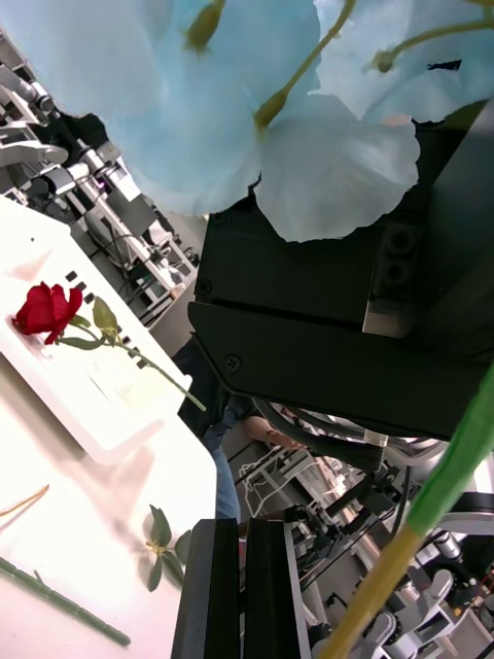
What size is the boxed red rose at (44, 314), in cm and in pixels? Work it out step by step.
Actual span ≈ 7.5 cm
Edges: (33, 334), (61, 287)
Apparent span = sqrt((61 - 33)^2 + (334 - 287)^2) = 55 px
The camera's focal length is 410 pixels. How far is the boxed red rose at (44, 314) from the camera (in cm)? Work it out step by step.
Depth = focal length * actual span / apparent span = 410 * 7.5 / 55 = 55.9 cm
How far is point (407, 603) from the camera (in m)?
1.899
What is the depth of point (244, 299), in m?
0.094
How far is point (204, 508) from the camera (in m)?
0.713
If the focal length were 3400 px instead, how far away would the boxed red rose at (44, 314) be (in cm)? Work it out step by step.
Depth = focal length * actual span / apparent span = 3400 * 7.5 / 55 = 463.6 cm
